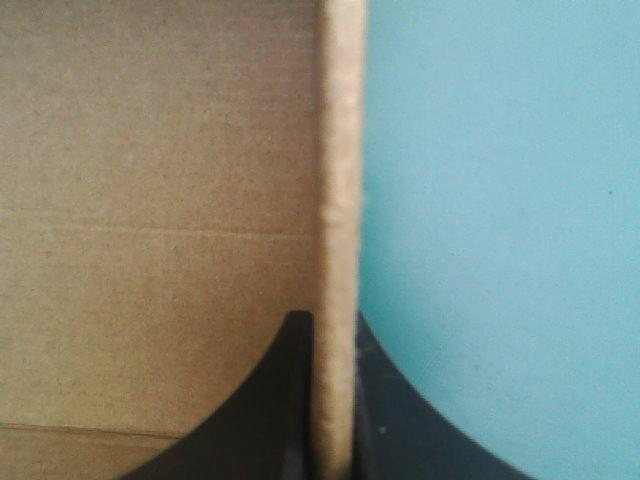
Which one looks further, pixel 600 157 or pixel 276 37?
pixel 600 157

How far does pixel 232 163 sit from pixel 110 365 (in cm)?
8.7

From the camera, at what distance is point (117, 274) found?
6.99 inches

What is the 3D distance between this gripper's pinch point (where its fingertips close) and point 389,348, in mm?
166

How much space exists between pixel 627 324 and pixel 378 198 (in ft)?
0.485

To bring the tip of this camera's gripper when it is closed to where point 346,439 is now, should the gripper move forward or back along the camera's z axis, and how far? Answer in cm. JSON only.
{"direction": "back", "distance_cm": 3.9}

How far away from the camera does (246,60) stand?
16.4 centimetres

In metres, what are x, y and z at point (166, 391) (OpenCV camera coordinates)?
(-0.056, 0.064, 0.182)

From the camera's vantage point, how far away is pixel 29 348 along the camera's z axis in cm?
18.4

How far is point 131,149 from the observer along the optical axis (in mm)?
171

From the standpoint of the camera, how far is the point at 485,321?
0.273 meters

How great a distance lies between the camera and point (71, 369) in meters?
0.183

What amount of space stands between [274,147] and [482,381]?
0.602ft

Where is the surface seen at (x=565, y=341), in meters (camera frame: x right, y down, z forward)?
(0.132, 0.067, 0.267)

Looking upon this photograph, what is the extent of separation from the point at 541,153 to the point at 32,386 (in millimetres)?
271

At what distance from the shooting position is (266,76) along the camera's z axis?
6.47 inches

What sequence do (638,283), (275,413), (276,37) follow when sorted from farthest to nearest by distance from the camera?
(638,283), (276,37), (275,413)

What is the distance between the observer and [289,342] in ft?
0.330

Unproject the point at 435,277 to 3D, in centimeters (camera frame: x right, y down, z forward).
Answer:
(6.6, 3.4, 28.0)

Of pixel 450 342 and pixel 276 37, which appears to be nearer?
pixel 276 37

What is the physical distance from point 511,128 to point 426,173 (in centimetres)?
5.5

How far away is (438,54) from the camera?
300 mm

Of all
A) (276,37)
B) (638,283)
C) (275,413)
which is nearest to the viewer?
(275,413)

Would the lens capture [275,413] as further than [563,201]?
No

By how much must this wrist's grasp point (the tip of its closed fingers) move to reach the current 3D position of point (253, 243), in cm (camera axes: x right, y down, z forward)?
(-2.4, -2.3, 5.2)

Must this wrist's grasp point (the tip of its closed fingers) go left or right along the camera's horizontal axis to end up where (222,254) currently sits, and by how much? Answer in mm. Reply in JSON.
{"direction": "left", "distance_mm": 35}

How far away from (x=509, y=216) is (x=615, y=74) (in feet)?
0.333
